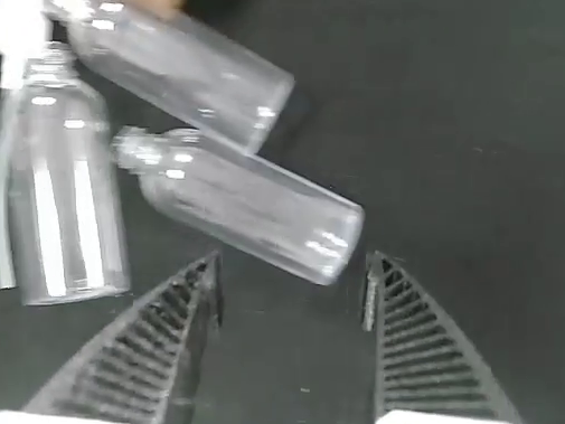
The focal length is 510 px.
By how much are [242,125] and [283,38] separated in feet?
0.212

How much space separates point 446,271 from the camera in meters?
0.263

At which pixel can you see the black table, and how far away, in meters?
(478, 72), 0.271 meters

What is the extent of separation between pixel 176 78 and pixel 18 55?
70 millimetres

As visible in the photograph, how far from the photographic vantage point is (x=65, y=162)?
0.681ft

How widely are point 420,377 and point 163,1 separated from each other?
0.191m

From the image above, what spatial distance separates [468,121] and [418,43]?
0.159ft

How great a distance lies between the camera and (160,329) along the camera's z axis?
0.104 meters

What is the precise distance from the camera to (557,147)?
0.276 meters

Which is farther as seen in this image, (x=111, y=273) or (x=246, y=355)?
(x=246, y=355)

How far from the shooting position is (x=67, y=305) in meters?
0.232

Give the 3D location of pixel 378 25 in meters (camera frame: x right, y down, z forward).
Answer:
(0.050, -0.097, 0.263)

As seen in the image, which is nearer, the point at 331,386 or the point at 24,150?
the point at 24,150

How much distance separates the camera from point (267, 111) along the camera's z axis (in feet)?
0.702

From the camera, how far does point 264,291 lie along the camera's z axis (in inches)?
9.74

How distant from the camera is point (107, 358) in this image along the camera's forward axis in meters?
0.094

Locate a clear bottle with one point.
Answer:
(243, 206)

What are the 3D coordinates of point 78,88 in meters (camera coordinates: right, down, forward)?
(-0.090, -0.054, 0.222)
